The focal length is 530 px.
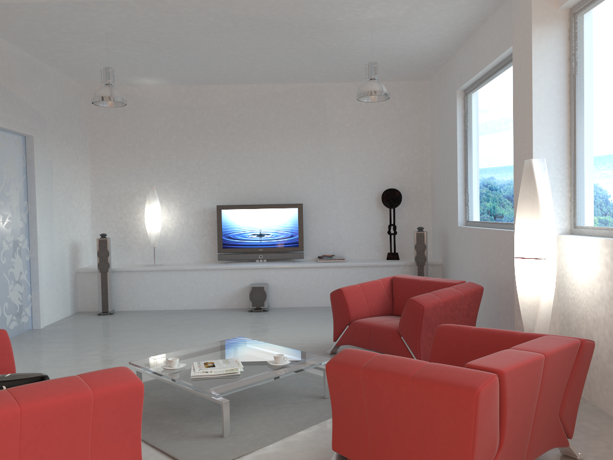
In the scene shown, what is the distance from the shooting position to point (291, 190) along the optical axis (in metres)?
8.58

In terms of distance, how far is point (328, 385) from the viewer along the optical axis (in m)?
2.82

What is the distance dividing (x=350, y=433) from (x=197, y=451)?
3.30 ft

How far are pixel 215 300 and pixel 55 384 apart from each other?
18.8 feet

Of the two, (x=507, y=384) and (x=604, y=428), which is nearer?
(x=507, y=384)

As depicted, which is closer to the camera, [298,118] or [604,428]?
[604,428]

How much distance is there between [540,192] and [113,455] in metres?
3.22

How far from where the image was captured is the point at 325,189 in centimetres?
858

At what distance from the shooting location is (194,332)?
643 cm

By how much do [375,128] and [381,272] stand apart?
2.34m

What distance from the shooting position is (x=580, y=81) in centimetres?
415

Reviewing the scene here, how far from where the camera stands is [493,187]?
6.11m

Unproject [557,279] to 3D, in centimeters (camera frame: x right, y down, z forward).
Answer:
(204, 40, 432)

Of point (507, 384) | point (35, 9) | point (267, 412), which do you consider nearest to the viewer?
point (507, 384)

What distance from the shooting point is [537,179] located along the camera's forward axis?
152 inches

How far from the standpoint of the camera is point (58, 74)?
24.7ft

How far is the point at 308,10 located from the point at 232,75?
108 inches

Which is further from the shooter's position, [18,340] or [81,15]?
[18,340]

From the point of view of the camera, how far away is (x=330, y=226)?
8.60m

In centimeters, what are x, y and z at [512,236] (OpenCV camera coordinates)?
(204, 6, 525)

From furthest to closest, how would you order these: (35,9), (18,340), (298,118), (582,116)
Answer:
(298,118) → (18,340) → (35,9) → (582,116)

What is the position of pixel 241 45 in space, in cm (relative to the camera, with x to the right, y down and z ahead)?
(-80, -228, 656)

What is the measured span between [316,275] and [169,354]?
3930 mm
